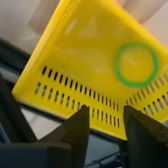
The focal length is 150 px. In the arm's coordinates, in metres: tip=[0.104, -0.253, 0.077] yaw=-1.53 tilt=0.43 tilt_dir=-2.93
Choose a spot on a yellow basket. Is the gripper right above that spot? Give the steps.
Yellow basket: pixel (83, 66)
Where the gripper would land: (96, 50)
Gap right in the picture ≈ -0.016 m
Gap up in the picture ≈ -0.021 m
Picture right, in the arm's axes = (cos(yaw), sin(yaw)) = (cos(-1.53), sin(-1.53)) = (0.041, -0.999)
Picture up, in the arm's axes = (-sin(yaw), cos(yaw)) = (0.999, 0.041)
Move = gap right × picture right + gap up × picture up = -0.016 × (0.041, -0.999) + (-0.021) × (0.999, 0.041) = (-0.022, 0.015) m
Target = tip + move = (0.104, -0.253) + (-0.022, 0.015) = (0.082, -0.238) m
Distance to move = √((-0.022)² + 0.015²) = 0.027 m
Lined up (within 0.02 m)? 0.027 ≥ 0.02, so no
